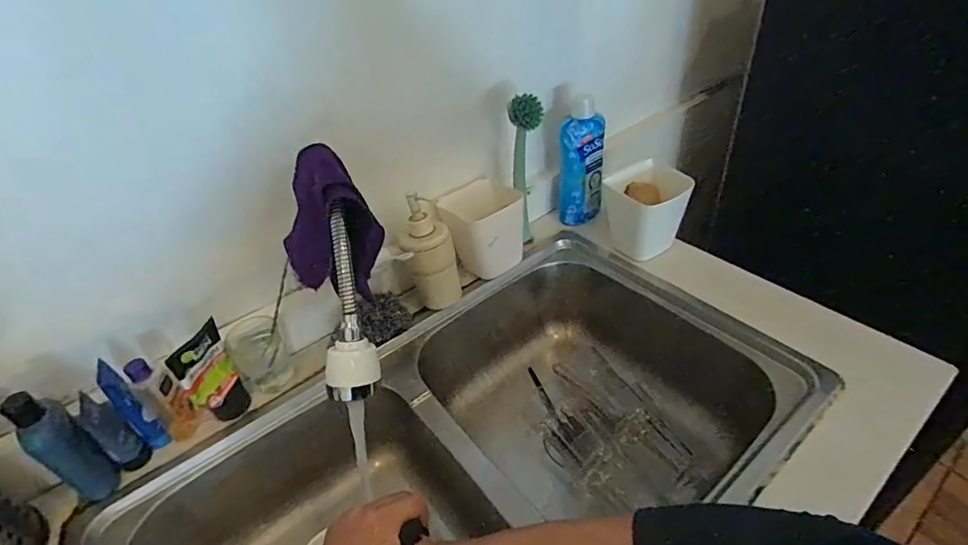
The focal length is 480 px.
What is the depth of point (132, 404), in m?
0.565
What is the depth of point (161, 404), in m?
0.585
